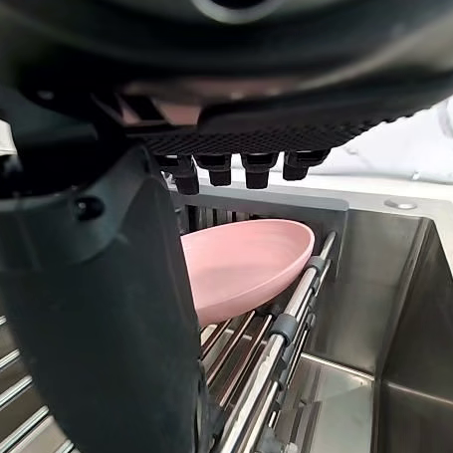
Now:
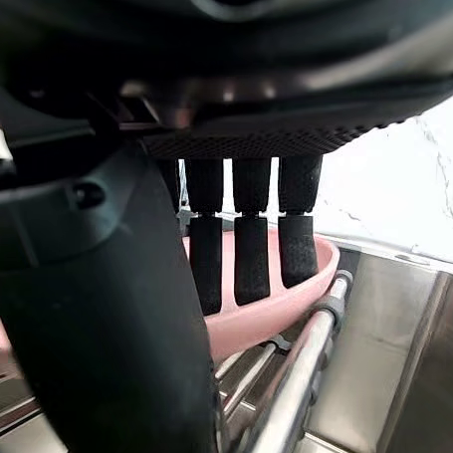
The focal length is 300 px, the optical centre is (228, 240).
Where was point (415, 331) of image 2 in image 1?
[402, 271]
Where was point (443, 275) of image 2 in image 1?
[424, 220]
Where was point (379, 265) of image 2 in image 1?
[366, 218]
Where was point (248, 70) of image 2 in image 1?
on the gripper
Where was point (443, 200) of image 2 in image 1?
[442, 120]
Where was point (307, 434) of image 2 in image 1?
[319, 359]
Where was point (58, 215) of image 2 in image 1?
on the gripper
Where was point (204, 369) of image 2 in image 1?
on the gripper
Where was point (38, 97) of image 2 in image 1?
on the gripper
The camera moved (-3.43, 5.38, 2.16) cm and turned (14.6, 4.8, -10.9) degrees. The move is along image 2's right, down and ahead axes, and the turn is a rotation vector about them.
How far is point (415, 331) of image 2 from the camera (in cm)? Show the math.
Match in image 1: (402, 271)
Lens distortion: small
Corrected for the turn = (402, 271) rotated by (-14.6, -4.8, 10.9) degrees = (365, 381)
Parallax in x = 365 - 415 = -50 px
Pixels from centre = 365 - 228 = 137 px
Depth = (focal length * move right - pixels from centre * move ahead) / parallax = (300 * (-3.43) - 137 * 2.16) / (-50) = (-1029 - 295.92) / (-50) = -1324.92 / (-50) = 26.5 cm
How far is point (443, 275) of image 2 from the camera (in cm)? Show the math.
Match in image 1: (424, 220)
Lens distortion: small
Corrected for the turn = (424, 220) rotated by (-14.6, -4.8, 10.9) degrees = (388, 331)
Parallax in y = 331 - 275 = 56 px
Pixels from centre = 331 - 240 = 91 px
Depth = (focal length * move down - pixels from centre * move ahead) / parallax = (300 * 5.38 - 91 * 2.16) / 56 = (1614 - 196.56) / 56 = 1417.44 / 56 = 25.3 cm
